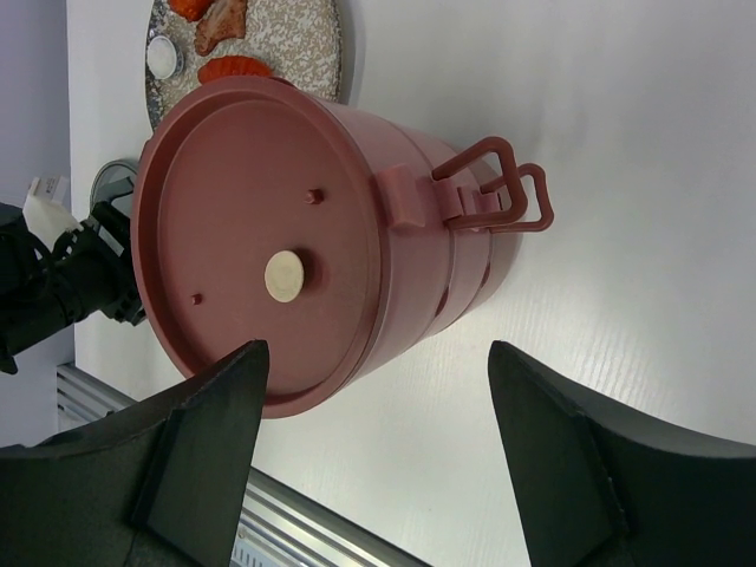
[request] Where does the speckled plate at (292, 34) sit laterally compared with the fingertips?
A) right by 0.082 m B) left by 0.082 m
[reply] B
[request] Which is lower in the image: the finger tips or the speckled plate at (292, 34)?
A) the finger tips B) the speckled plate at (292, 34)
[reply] A
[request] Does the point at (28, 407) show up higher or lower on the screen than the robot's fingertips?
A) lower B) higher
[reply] A
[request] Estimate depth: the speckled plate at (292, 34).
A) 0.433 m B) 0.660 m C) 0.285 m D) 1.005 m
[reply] A
